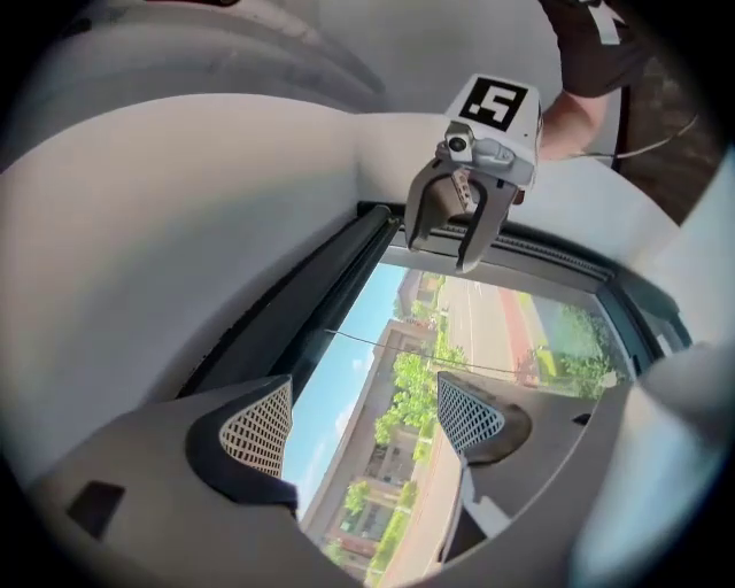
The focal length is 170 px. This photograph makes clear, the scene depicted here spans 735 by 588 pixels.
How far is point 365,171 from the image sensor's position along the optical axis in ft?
1.366

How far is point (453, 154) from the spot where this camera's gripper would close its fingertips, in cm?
19.7

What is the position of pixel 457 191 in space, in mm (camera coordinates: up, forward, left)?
(117, 169, -105)

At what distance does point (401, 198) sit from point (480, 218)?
36.9 cm

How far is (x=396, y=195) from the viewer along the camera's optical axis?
43.9cm

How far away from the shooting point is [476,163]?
4.81 inches

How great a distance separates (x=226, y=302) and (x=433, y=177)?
0.270m

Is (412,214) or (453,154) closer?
(453,154)

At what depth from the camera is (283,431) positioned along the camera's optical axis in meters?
0.081

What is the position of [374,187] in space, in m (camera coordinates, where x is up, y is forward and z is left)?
(0.292, 0.440, -0.025)

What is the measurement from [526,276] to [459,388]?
1.612 ft

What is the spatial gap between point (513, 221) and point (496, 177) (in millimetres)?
377

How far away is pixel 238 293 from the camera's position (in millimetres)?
185

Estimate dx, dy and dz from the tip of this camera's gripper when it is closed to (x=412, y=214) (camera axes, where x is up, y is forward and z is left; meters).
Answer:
(0.139, 0.067, -0.043)

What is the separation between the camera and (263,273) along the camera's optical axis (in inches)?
8.61

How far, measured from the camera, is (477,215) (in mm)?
131

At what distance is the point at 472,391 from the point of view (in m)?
0.073

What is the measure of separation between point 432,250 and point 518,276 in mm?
252

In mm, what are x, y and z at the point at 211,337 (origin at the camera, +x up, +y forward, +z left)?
(-51, 156, 175)

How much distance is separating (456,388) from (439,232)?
416 millimetres

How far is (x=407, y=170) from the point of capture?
38.6 centimetres
